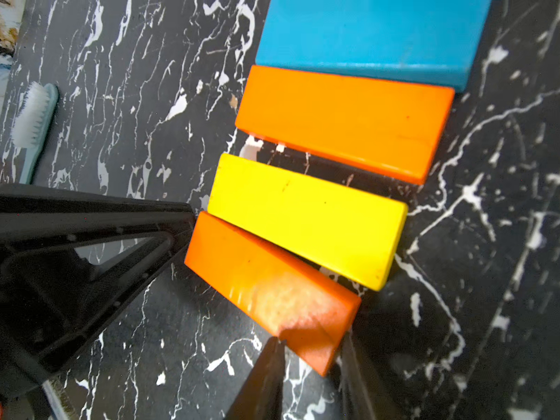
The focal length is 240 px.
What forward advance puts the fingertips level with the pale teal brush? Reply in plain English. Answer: 7.6 inches.
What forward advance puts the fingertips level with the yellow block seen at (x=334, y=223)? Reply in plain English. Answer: 0.5 inches.
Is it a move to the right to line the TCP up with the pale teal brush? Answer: No
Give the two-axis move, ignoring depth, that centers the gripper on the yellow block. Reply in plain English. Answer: I'd say 0.3 inches right and 1.8 inches up.
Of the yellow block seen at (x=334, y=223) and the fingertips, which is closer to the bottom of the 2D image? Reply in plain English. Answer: The fingertips are closer to the bottom edge than the yellow block seen at (x=334, y=223).
